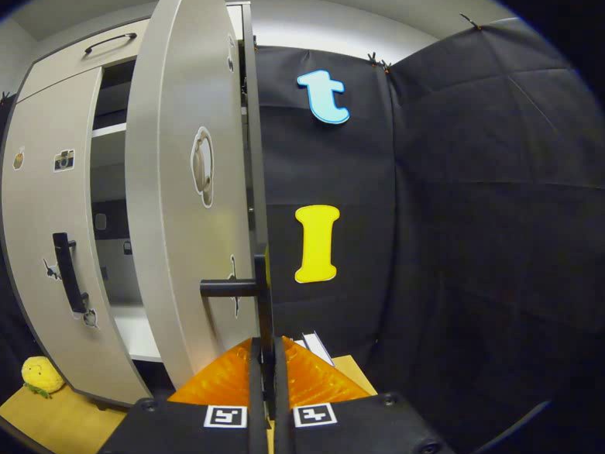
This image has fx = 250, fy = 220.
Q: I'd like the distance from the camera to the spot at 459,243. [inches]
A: 27.8 inches or so.
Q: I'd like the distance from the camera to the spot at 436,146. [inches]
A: 30.2 inches or so.
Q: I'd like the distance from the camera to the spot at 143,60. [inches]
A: 3.2 inches or so.
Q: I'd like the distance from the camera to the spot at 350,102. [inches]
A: 35.5 inches or so.
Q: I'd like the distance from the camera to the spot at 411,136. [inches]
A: 34.7 inches or so.
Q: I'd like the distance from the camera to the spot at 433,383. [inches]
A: 27.3 inches or so.
